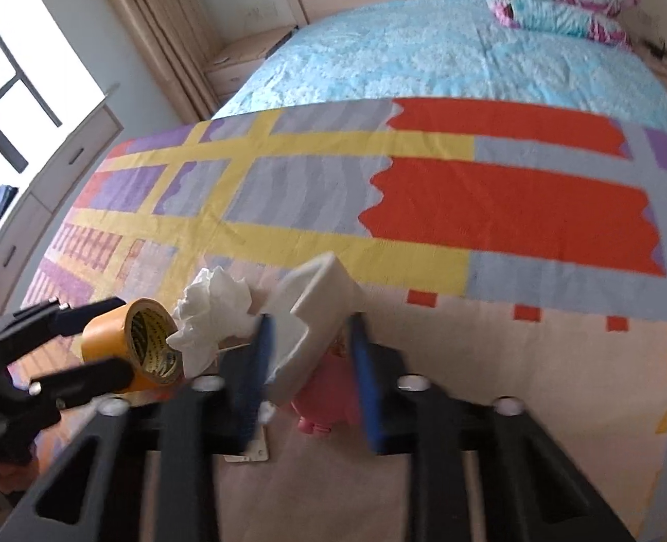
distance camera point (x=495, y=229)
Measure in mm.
145 mm
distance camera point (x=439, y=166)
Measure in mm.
173 mm
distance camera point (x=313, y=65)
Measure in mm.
901 mm
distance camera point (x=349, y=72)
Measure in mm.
793 mm
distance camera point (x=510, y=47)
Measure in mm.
689 mm
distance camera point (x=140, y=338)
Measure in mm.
143 mm
